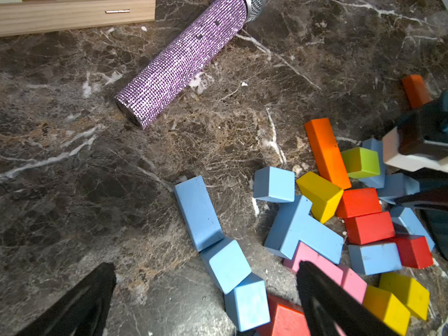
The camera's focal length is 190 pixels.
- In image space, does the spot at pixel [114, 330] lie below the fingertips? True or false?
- true
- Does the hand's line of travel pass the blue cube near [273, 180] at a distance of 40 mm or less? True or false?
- false
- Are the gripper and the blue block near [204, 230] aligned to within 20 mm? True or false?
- false
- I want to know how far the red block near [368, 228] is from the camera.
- 224 mm
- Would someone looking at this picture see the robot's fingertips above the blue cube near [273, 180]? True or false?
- false
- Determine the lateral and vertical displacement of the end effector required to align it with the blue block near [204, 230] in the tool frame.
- right 2 mm and down 42 mm
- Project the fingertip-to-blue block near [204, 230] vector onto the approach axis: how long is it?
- 66 mm
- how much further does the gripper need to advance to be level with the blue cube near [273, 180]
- 99 mm
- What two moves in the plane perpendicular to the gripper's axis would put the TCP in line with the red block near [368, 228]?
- right 198 mm and down 78 mm
